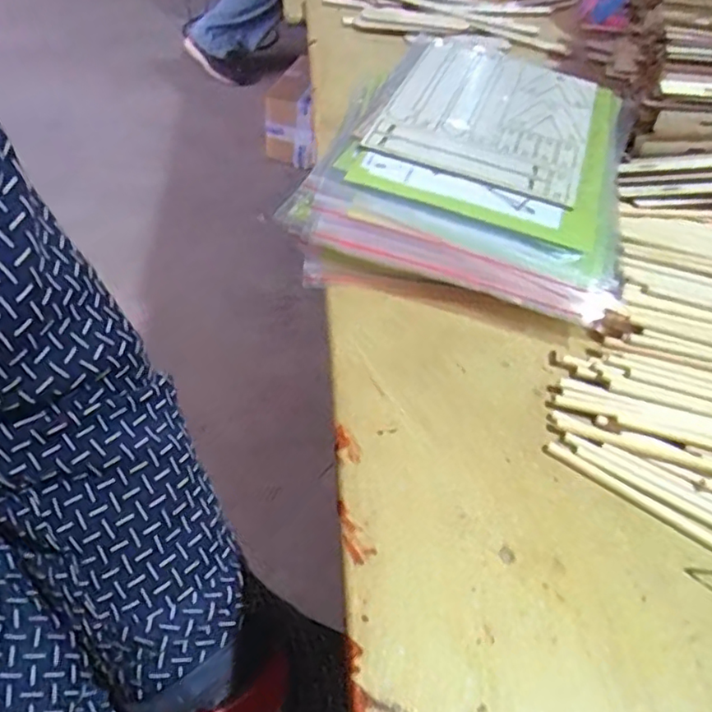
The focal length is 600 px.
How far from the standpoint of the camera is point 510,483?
0.271m

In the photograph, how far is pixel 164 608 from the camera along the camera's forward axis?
306 millimetres

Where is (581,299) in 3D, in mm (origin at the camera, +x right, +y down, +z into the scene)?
(117, -29, 312)

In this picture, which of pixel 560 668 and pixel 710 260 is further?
pixel 710 260

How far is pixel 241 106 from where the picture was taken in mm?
1774

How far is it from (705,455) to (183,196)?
1.696 m

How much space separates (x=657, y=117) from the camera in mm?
431

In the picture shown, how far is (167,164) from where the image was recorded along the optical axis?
1.818m

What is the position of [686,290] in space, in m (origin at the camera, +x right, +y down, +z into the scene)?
(0.185, -0.036, 0.335)

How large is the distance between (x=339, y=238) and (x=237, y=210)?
1380 millimetres

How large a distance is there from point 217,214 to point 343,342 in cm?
145.6

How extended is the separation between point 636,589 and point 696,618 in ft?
0.079

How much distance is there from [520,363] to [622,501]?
0.086 m

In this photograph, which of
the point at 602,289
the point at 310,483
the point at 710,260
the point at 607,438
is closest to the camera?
the point at 607,438

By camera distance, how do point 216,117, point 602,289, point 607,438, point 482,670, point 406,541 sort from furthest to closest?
point 216,117 > point 602,289 > point 607,438 > point 406,541 > point 482,670

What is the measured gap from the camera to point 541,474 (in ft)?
0.911

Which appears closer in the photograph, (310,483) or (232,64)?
(310,483)

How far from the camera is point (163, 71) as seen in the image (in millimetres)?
1900

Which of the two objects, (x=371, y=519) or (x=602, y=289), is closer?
(x=371, y=519)

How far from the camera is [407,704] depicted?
0.208 metres

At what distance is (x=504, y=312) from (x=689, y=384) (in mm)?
98

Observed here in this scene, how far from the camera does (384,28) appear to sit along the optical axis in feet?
1.889

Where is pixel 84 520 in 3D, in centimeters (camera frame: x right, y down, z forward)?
(-13.4, 8.1, 29.6)
